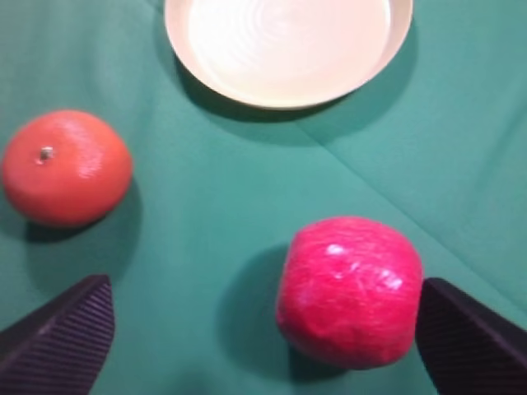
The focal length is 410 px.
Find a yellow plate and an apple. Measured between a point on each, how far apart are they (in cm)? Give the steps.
Yellow plate: at (288, 48), depth ≈ 31.1 cm
Apple: at (349, 290), depth ≈ 18.8 cm
Gap in the image plane ≈ 15.5 cm
Depth gap = 31.1 − 18.8 = 12.3 cm
Straight-line distance = √(gap in the image plane² + depth gap²) = √(15.5² + 12.3²) = 19.8 cm
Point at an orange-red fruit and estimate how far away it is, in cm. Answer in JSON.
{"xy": [67, 167], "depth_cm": 24.0}
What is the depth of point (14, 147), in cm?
24.5
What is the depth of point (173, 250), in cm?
27.3
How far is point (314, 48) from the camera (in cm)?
31.0
